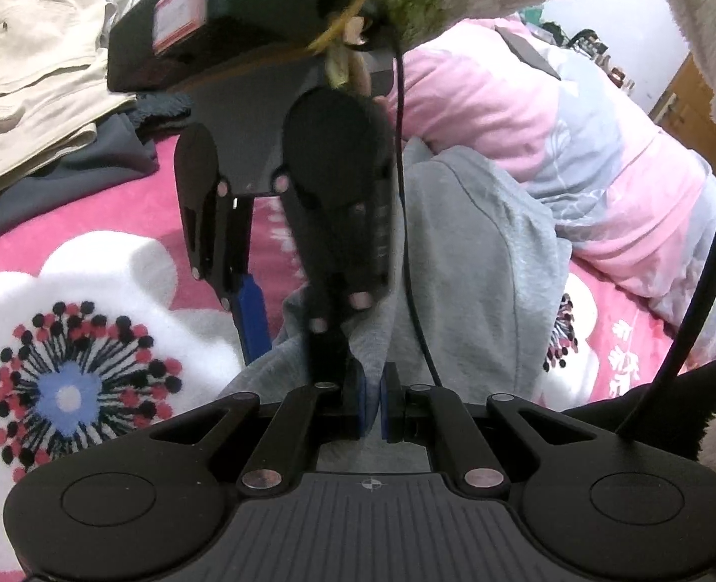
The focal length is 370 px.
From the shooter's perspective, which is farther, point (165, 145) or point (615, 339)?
point (615, 339)

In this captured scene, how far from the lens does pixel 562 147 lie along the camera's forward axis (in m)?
0.39

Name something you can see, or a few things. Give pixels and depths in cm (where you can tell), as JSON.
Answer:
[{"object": "black cable", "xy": [406, 266]}, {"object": "pink flowered blanket", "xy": [122, 219], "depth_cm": 24.1}, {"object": "grey garment", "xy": [473, 263], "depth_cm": 32.6}]

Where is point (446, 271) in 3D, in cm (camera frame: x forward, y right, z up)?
(30.8, 7.4, 1.7)

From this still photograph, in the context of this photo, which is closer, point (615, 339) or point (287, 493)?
point (287, 493)

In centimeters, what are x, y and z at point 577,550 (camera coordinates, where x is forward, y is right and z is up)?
(3.7, 3.1, -3.8)

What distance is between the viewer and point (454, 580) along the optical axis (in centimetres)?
3.6

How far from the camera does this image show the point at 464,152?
0.39 metres

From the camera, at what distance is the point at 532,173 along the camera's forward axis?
16.25 inches

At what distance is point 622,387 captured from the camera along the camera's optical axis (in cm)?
33.9

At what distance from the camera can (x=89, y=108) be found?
231mm

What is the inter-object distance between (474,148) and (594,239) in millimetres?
207

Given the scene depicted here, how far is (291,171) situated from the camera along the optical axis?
0.13 m

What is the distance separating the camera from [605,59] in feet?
3.95

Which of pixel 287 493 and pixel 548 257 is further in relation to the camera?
pixel 548 257

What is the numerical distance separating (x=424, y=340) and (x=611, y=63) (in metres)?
1.90

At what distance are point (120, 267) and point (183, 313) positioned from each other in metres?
0.06

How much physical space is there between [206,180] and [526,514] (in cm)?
17.3
